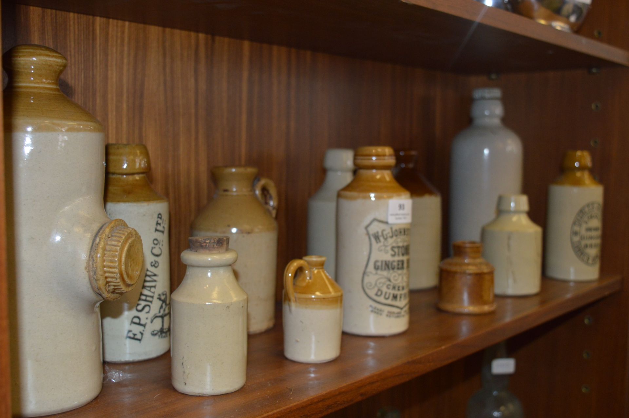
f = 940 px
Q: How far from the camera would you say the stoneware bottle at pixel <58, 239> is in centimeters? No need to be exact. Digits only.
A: 71
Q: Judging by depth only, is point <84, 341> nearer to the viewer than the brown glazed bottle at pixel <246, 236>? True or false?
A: true
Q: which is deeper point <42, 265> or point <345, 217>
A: point <345, 217>
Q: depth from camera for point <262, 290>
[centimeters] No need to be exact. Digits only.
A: 93
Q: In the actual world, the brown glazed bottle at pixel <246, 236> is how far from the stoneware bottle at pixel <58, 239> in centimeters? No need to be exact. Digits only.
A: 24
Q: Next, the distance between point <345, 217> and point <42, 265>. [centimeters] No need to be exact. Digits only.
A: 33
